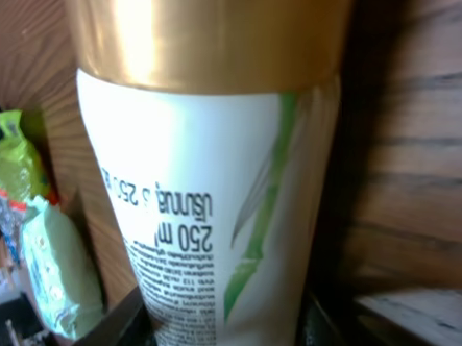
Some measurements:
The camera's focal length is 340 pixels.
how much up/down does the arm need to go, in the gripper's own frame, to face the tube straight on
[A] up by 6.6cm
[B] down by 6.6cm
[A] up by 6.6cm
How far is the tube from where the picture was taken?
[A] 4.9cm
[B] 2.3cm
[A] 4.9cm
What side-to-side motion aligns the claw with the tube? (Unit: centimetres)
Left by 0.3cm.
